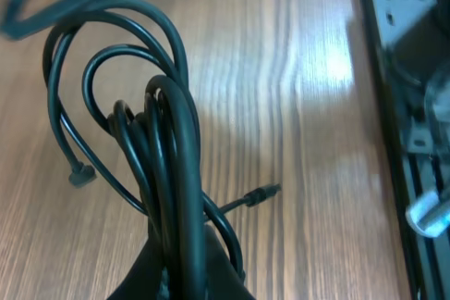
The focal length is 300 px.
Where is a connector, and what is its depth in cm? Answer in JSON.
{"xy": [265, 192], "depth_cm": 28.4}
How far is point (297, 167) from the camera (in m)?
0.293
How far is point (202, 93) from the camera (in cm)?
32.5
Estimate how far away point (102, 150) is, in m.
0.304
